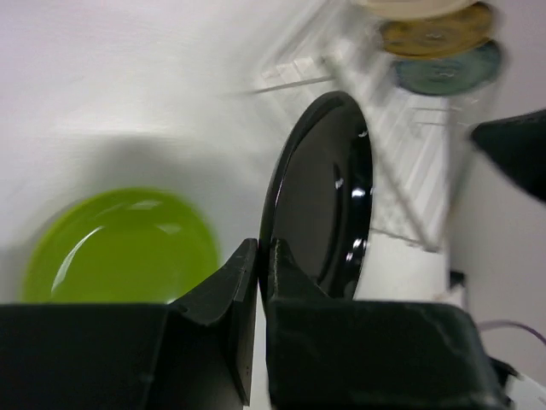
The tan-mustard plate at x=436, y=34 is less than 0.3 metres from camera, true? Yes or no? no
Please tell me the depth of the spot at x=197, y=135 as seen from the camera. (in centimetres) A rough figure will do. 30 centimetres
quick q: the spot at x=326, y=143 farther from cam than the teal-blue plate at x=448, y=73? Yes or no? no
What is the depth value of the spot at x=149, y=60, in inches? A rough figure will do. 10 inches
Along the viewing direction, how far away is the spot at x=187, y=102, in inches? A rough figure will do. 11 inches
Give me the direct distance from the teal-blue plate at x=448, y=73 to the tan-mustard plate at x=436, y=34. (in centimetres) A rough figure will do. 6 centimetres
